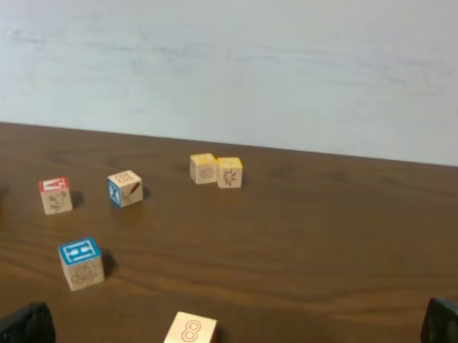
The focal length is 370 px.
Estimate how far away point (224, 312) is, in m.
0.32
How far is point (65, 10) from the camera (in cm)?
53.9
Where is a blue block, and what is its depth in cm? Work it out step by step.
Position in the image: (81, 250)
Edges: (62, 256), (97, 246)
Span in the image = sqrt((97 - 62)^2 + (256 - 246)^2) = 36 px
Real span: about 3.0 cm
Distance from the camera = focal length * real span / span in the image = 370 * 3.0 / 36 = 30.8 cm
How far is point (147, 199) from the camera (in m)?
0.46
